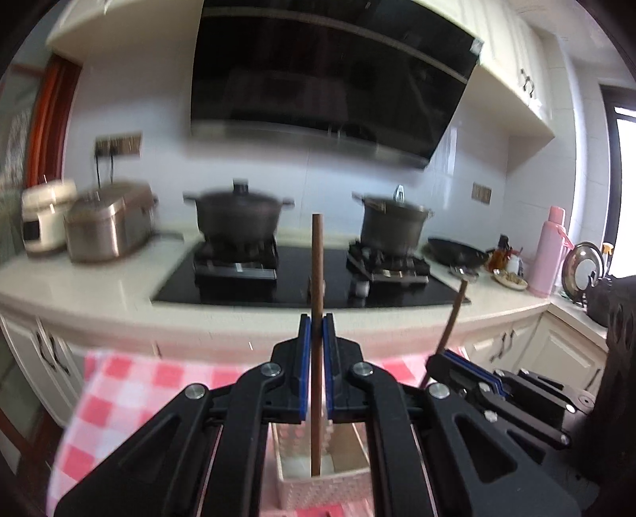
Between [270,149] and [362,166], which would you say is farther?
[362,166]

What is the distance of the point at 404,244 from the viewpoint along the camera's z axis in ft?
2.202

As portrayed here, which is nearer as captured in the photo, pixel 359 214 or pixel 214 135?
pixel 214 135

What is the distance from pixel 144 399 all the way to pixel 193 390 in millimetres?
373

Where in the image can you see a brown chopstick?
[317,278]

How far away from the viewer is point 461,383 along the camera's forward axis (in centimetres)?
11.4

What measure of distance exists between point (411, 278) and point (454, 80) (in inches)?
28.34

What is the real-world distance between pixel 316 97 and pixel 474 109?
0.945 meters

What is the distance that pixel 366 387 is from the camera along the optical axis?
0.243 ft

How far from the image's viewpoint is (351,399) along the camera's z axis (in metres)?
0.071

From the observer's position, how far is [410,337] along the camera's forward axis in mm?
468

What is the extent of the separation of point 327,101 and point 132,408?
908 mm

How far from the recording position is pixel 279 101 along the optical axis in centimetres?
64.0

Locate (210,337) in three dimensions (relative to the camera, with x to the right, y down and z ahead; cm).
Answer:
(-17.7, 12.6, 36.7)

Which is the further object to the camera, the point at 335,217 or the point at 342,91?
the point at 335,217

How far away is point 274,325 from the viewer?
1.364ft

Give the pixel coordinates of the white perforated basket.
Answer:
(324, 479)

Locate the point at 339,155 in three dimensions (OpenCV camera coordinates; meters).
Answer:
(0.088, -0.416, 0.896)

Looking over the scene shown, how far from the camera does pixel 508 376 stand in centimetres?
11.4
